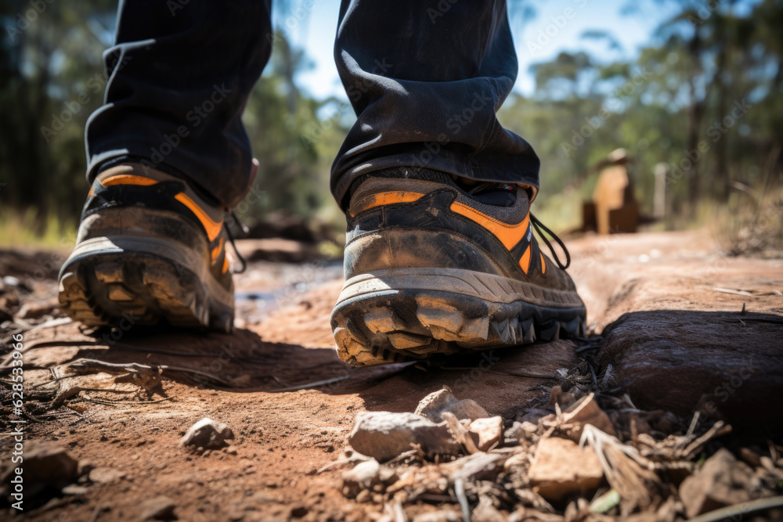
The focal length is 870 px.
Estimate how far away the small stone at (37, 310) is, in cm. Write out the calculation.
Edges: (16, 313), (59, 306)
Physical span ≈ 3.4 cm
Span in the image = √((59 − 16)² + (313 − 306)²) = 44 px
Distance from the camera = focal length × physical span / span in the image = 870 × 3.4 / 44 = 67.2 cm
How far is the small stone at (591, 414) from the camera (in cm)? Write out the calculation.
Edges: (589, 394), (614, 435)
Physical span ≈ 2.3 cm
Span in the image = √((614 − 589)² + (435 − 394)²) = 48 px
Distance from the camera = focal length × physical span / span in the image = 870 × 2.3 / 48 = 41.7 cm
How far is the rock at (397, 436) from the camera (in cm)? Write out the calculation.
Edges: (349, 443), (458, 444)
Physical span ≈ 5.4 cm
Span in the image = √((458 − 349)² + (444 − 443)²) = 109 px
Distance from the camera = focal length × physical span / span in the image = 870 × 5.4 / 109 = 43.1 cm
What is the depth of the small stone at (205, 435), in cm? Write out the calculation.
Edges: (186, 432), (233, 435)
Physical span ≈ 2.4 cm
Span in the image = √((233 − 186)² + (435 − 432)²) = 47 px
Distance from the camera = focal length × physical span / span in the image = 870 × 2.4 / 47 = 44.4 cm
